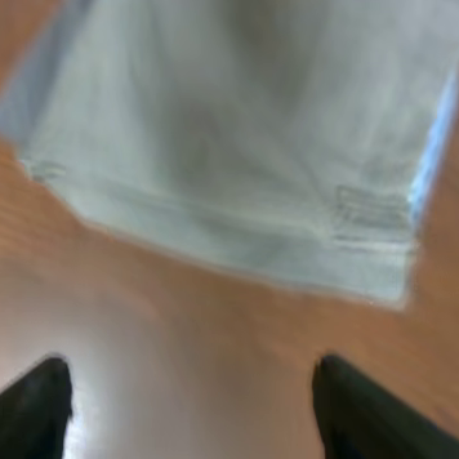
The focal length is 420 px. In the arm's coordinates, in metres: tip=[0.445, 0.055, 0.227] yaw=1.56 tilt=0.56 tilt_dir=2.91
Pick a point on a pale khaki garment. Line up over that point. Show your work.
Pale khaki garment: at (219, 117)
Going straight down, the gripper lands at: (148, 297)
Error right in the image ≈ 0.045 m
Error up in the image ≈ 0.129 m
Image right, in the arm's axes = (cos(yaw), sin(yaw)) = (cos(1.56), sin(1.56)) = (0.011, 1.000)
Image up, in the arm's axes = (-sin(yaw), cos(yaw)) = (-1.000, 0.011)
Move = error right × image right + error up × image up = 0.045 × (0.011, 1.000) + 0.129 × (-1.000, 0.011) = (-0.129, 0.046) m
Goal = tip + move = (0.445, 0.055) + (-0.129, 0.046) = (0.316, 0.101) m
Length of the move = √((-0.129)² + 0.046²) = 0.137 m
Lined up already (within 0.02 m)? 0.137 ≥ 0.02, so no
